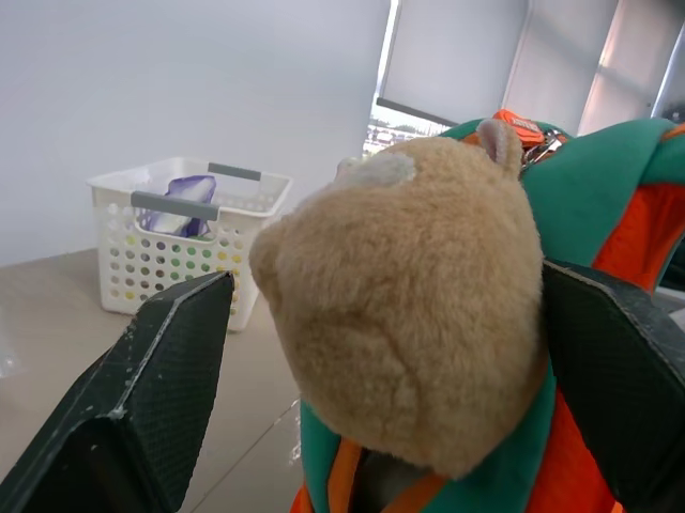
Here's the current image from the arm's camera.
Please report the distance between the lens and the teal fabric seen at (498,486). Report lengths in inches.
3.6 in
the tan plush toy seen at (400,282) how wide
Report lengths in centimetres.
5.6 cm
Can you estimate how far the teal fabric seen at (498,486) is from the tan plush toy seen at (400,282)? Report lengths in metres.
0.054 m
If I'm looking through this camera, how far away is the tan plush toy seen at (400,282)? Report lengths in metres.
0.076 m
